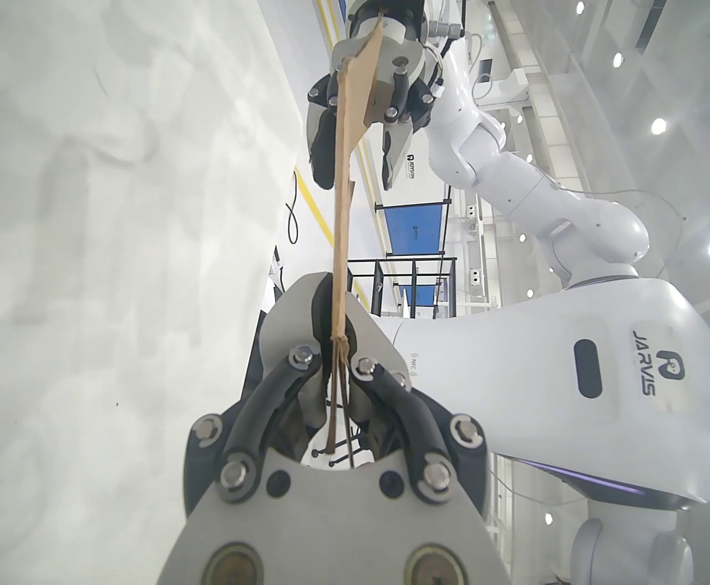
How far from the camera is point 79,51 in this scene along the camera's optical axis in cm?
17.3

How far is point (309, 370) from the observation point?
8.6 centimetres

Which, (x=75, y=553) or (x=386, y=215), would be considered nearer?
(x=75, y=553)

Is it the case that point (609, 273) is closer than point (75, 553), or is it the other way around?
point (75, 553)

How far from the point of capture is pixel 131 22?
0.679 feet

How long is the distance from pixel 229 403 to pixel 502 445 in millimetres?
383

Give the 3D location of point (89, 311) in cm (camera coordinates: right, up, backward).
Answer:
(-19.5, -1.1, -19.6)

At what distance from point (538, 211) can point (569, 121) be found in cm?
572.7

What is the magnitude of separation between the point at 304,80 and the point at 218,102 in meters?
2.07

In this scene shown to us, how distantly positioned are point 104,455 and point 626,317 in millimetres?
552

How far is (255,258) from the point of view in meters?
0.42

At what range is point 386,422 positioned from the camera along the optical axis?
0.08 metres

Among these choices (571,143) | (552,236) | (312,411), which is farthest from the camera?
(571,143)

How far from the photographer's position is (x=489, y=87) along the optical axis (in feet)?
15.03

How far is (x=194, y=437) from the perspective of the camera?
0.07 meters

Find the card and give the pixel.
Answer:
(341,220)

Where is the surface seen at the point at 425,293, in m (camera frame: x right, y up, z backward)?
(1.188, 0.048, -3.640)

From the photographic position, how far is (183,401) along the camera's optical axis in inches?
11.20
